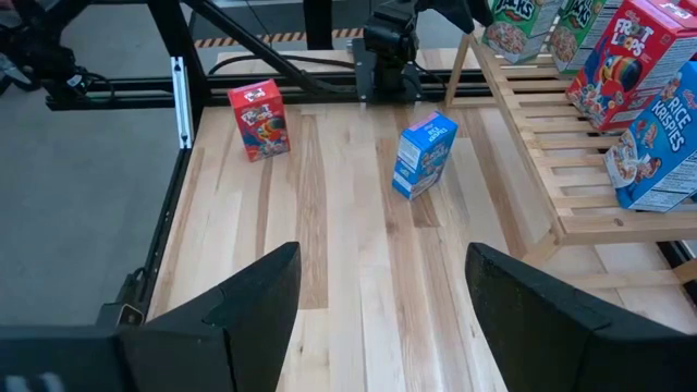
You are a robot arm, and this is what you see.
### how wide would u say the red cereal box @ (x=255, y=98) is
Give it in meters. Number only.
0.072

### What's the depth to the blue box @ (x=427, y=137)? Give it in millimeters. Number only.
479

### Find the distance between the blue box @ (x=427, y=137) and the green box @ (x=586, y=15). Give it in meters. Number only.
0.241

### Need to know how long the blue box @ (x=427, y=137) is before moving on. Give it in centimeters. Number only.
13.7

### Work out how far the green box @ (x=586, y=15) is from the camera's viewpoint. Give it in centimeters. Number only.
43.0

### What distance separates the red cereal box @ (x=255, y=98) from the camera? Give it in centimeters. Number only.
52.3

